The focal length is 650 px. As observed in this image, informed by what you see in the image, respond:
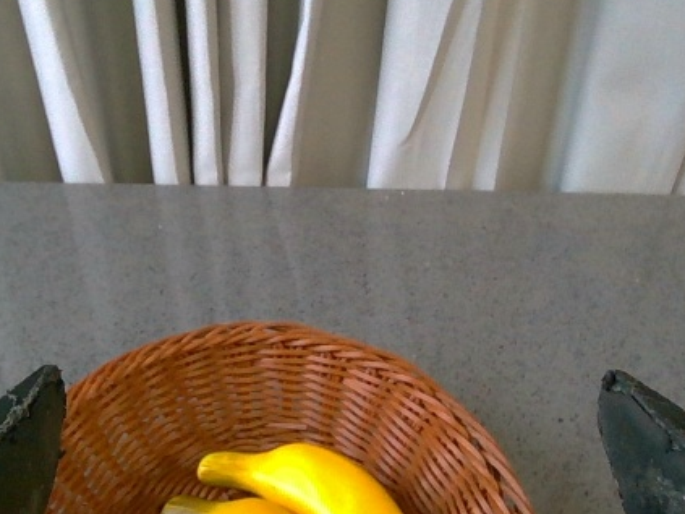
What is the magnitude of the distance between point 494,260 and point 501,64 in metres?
0.17

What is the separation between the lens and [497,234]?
1.910 ft

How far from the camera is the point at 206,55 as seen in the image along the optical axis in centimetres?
54.0

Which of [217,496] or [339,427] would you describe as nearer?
[217,496]

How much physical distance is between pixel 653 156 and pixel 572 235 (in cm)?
11.4

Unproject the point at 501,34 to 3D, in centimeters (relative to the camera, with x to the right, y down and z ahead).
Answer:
(13.2, -18.6, 55.0)

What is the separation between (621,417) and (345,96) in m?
0.52

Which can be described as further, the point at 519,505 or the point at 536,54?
the point at 536,54

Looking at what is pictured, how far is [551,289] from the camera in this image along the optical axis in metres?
0.52

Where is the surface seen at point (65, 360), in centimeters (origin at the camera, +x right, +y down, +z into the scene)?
(-19.0, 7.1, 42.7)

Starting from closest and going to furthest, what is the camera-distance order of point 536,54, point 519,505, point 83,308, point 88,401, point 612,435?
point 612,435 < point 519,505 < point 88,401 < point 83,308 < point 536,54

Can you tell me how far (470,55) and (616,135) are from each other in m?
0.17

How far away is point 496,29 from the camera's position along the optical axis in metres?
0.55

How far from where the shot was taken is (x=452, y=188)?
643 millimetres

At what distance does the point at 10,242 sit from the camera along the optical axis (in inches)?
21.28

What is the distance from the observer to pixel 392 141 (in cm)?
59.7

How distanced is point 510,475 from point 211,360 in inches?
6.45

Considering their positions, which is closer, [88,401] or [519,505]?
[519,505]

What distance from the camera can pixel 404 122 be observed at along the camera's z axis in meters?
0.58

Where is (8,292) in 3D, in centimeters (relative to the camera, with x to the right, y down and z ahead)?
(-26.2, 2.8, 48.4)

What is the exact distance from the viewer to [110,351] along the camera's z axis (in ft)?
1.43

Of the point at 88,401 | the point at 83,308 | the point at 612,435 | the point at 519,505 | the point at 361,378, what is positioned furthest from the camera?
the point at 83,308

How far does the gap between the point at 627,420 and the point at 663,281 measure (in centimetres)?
48.7
